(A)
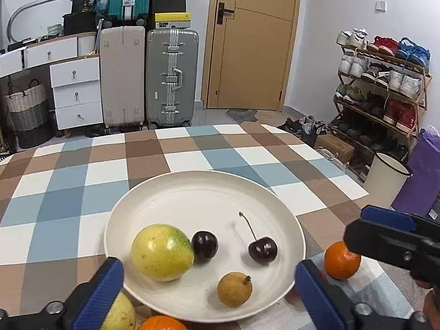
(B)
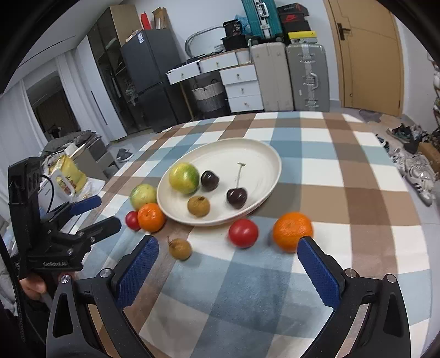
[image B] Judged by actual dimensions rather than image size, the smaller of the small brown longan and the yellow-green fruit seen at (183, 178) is the small brown longan.
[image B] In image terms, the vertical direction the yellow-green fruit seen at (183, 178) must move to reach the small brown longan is down.
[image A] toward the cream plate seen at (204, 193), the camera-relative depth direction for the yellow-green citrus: farther
